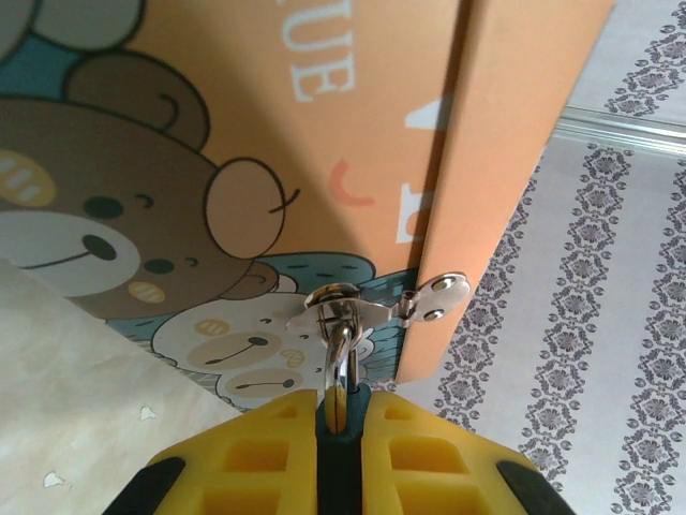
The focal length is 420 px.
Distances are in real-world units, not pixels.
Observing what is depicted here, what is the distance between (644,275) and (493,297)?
23.0cm

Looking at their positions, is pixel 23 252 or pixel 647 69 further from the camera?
pixel 647 69

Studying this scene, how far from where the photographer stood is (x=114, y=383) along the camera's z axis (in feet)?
0.599

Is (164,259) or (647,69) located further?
(647,69)

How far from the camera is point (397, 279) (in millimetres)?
84

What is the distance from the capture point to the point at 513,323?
2.193ft

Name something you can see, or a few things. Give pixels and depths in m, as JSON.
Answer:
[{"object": "box", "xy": [323, 129], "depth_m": 0.052}]

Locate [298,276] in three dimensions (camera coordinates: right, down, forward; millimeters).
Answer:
(-7, 3, 80)

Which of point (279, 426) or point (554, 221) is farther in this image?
point (554, 221)

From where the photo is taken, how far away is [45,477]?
0.159 m

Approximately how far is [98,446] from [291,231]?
0.173 metres

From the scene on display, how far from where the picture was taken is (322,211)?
6.5cm

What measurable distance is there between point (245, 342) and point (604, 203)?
745mm

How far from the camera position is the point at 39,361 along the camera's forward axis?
0.143 metres

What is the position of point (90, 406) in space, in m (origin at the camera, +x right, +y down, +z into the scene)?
(-0.101, 0.060, 0.172)

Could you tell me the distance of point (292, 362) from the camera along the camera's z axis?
0.121m

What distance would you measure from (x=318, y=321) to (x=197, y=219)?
37mm

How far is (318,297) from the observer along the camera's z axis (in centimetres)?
8.7
